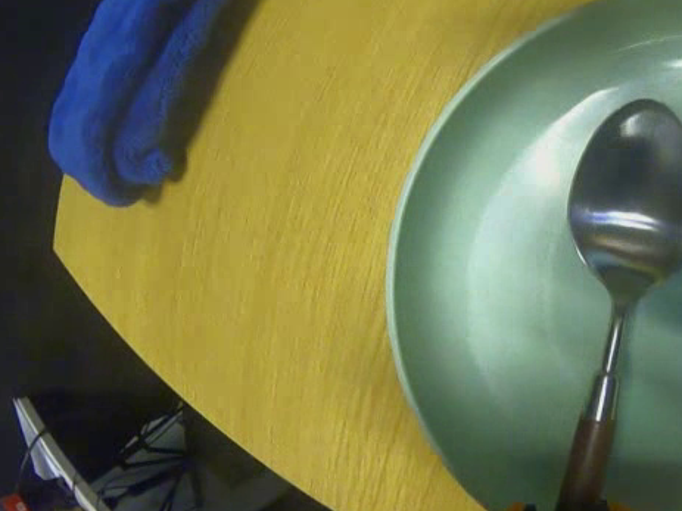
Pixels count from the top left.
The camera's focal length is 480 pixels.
The real-world distance between the spot at pixel 466,61 and the spot at pixel 669,234 is approximately 10.7 cm.
The estimated distance from the spot at pixel 584,205 to the spoon seen at 631,214 is 1.3 cm.
The picture puts the spot at pixel 669,234 at a depth of 10.1 cm.
Measured from the camera, the spoon seen at 631,214 is 10.5 cm away.
From the lens, the spot at pixel 177,298 is about 28.9 cm away.
The actual distance between the spot at pixel 358,330 and the spot at pixel 588,483 is close to 11.2 cm.
Between the spot at pixel 358,330 and the spot at pixel 466,61, the one closer to the camera is the spot at pixel 466,61.
The segment joining the spot at pixel 476,309 and the spot at pixel 177,298 has a length of 20.4 cm.
